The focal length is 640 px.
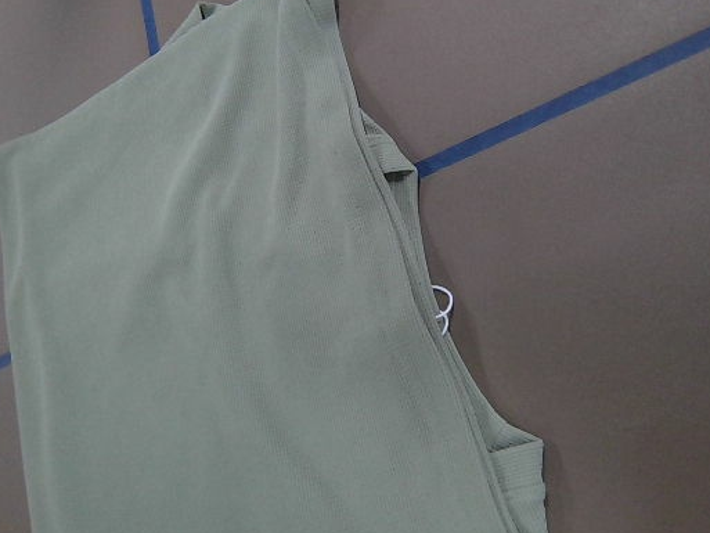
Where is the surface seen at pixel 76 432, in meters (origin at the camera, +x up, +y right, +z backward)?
(-0.114, -0.191, -0.449)

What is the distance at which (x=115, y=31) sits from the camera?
51.3 centimetres

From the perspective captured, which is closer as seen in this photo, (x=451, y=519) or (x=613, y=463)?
(x=613, y=463)

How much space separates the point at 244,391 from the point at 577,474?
195 millimetres

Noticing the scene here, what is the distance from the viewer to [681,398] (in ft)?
0.92

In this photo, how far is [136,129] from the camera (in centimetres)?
47.8

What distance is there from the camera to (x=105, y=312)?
0.46 m

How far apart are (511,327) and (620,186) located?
88 mm

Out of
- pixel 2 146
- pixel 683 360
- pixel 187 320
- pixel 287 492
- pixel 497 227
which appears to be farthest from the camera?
pixel 2 146

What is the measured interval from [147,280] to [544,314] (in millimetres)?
268

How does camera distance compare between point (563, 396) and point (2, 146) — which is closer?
point (563, 396)

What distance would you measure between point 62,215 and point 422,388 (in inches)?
12.79

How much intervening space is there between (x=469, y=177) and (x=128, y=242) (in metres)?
0.25

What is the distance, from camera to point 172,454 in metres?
0.41

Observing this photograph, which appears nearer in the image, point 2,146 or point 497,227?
point 497,227

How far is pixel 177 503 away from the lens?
1.314ft

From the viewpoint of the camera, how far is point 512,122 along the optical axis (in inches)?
13.36

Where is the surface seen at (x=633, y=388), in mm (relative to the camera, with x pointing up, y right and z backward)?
(-56, 127, -290)

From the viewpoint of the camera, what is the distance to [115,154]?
1.591 ft

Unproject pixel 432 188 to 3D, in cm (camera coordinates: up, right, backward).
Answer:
(4.3, 4.3, -35.5)

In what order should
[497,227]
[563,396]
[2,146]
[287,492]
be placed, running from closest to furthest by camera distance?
[563,396] → [497,227] → [287,492] → [2,146]

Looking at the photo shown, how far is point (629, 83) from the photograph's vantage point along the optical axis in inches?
12.34

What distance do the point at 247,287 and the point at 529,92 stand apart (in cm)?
20.2
